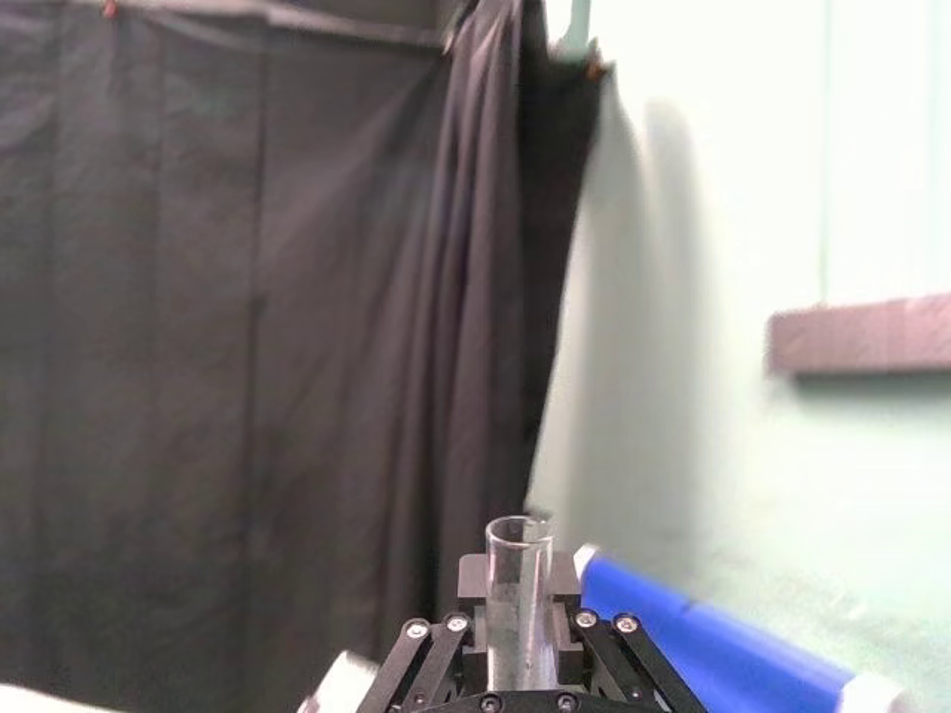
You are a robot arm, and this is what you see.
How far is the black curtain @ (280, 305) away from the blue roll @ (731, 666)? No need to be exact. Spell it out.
One hundred two centimetres

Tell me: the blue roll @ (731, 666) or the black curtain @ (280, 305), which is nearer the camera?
The blue roll

